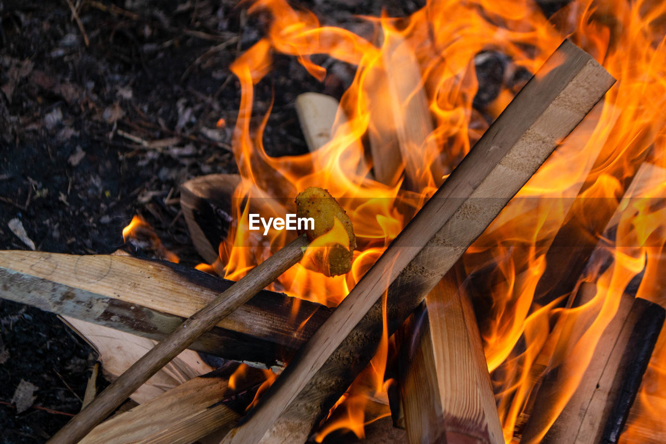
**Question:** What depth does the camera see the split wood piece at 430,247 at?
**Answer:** 38.0 centimeters

